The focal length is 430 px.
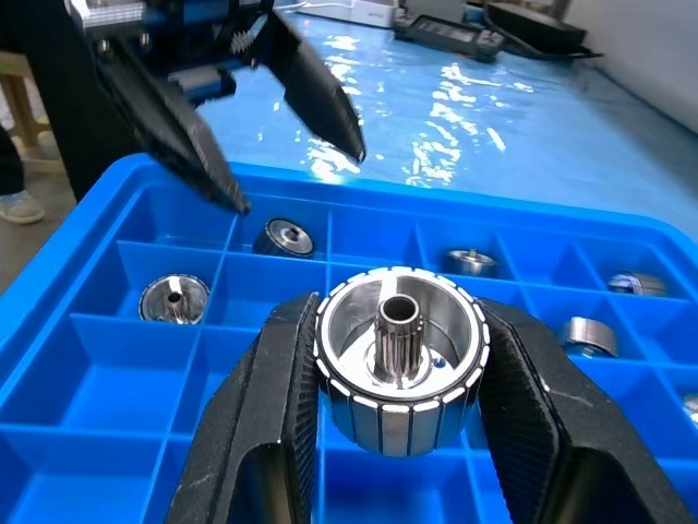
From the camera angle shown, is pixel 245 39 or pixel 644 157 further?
pixel 644 157

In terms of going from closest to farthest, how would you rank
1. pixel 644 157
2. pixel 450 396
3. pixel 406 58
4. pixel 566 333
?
pixel 450 396
pixel 566 333
pixel 644 157
pixel 406 58

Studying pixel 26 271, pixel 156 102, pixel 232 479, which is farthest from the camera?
pixel 26 271

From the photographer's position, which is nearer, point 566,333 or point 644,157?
point 566,333

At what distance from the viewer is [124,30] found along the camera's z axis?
14.3cm

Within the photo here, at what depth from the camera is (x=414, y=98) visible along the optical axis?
0.575 metres

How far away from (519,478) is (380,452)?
26 millimetres

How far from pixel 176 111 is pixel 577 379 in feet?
0.441

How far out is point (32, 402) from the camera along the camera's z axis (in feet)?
0.516

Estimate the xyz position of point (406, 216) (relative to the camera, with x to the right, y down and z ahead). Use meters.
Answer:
(0.039, -0.028, 0.271)

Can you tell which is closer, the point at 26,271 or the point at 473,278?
the point at 26,271

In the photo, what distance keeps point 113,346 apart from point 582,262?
10.64 inches

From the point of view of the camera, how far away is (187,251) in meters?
0.223

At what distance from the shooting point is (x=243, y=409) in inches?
2.47

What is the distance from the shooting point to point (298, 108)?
195 mm

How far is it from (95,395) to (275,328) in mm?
150

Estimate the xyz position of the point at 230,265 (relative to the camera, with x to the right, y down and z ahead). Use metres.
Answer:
(-0.059, 0.002, 0.228)

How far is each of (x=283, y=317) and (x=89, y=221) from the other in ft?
0.545

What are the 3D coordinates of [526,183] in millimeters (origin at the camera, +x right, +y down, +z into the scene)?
(184, -78, 433)

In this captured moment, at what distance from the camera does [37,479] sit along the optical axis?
6.16 inches

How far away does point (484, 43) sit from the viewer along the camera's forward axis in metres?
0.787

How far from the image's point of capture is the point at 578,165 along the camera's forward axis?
0.491 meters

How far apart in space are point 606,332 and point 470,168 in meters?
0.250
